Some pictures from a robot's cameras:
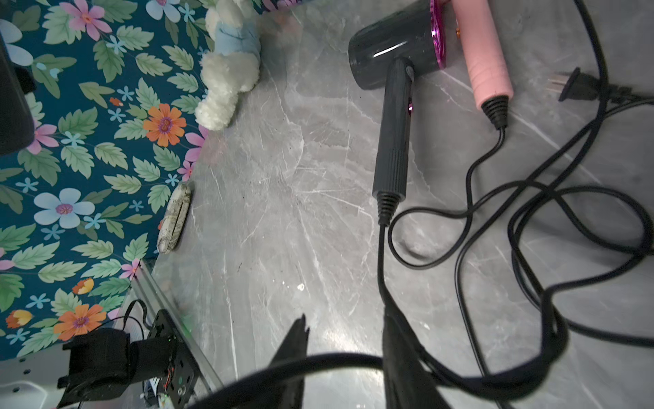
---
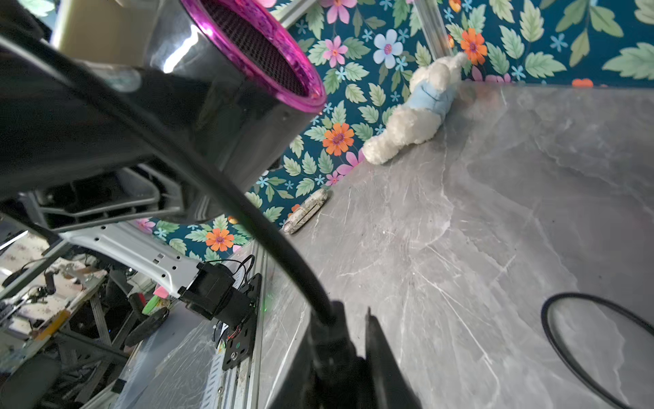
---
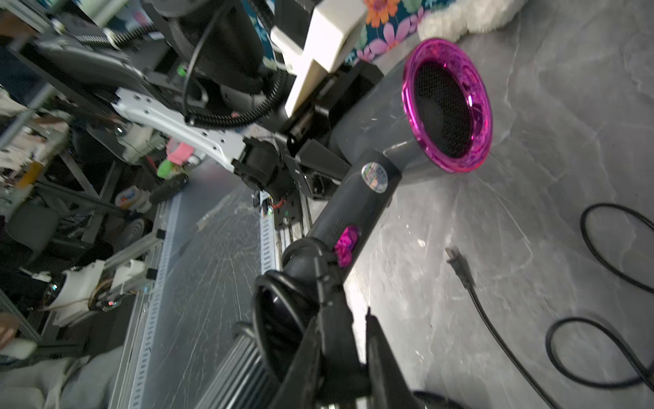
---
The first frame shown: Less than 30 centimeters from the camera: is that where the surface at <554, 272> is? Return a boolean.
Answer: true
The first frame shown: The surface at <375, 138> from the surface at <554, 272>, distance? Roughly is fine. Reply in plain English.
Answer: My estimate is 23 centimeters.
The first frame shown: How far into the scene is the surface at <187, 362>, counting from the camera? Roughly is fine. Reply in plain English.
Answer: 42 centimeters from the camera.
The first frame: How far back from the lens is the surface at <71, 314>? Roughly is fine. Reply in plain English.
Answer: Around 58 centimeters.
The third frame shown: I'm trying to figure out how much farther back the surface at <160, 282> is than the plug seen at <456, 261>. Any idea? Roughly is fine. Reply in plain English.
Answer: The surface at <160, 282> is farther by 31 centimeters.
